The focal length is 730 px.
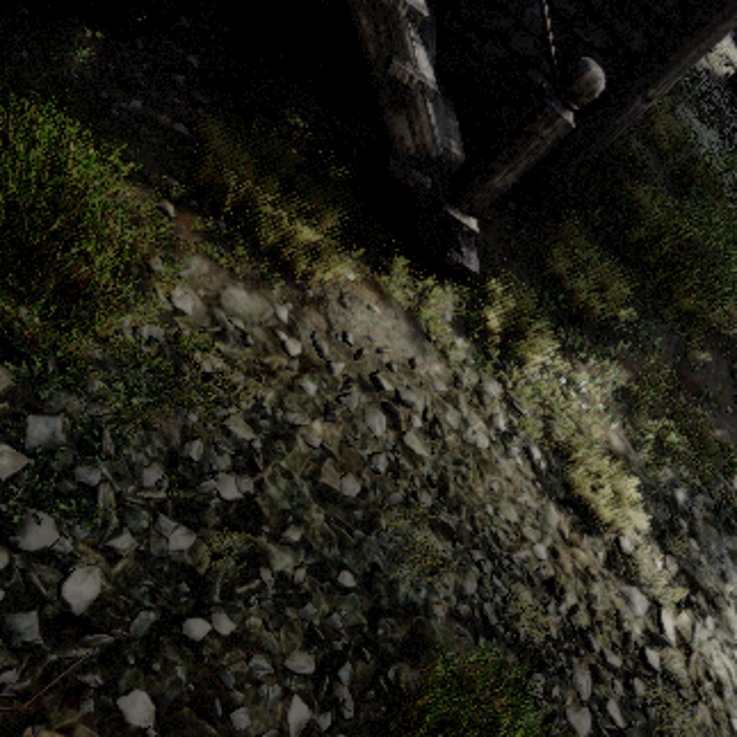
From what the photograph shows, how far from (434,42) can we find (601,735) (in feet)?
18.2

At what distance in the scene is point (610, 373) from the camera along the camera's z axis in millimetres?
7290

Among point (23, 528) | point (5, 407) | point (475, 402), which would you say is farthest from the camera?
point (475, 402)

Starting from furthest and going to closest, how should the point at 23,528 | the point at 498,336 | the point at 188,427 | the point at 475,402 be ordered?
the point at 498,336 → the point at 475,402 → the point at 188,427 → the point at 23,528

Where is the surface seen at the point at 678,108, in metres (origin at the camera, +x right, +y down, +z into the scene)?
(5.49, -4.52, 13.38)

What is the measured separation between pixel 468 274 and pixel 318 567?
321 cm

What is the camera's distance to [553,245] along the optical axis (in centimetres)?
749

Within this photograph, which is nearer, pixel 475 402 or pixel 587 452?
pixel 475 402

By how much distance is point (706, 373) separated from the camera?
26.7ft

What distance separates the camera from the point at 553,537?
5218 millimetres

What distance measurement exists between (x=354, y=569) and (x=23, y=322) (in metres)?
2.04

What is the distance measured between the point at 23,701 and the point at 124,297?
206 cm

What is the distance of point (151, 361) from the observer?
12.3 ft

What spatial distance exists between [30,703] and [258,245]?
3.08m

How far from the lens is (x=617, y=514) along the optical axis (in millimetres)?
5753

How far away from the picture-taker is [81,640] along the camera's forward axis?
9.13ft

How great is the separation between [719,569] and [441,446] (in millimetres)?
3454

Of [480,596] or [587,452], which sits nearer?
[480,596]

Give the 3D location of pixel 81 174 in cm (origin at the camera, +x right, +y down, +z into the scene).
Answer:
(-132, -87, 347)

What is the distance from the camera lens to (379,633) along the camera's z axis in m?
3.74

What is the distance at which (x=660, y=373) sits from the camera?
24.5 ft

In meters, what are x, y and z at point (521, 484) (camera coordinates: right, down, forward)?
(1.13, 0.88, 5.33)

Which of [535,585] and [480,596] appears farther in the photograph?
[535,585]
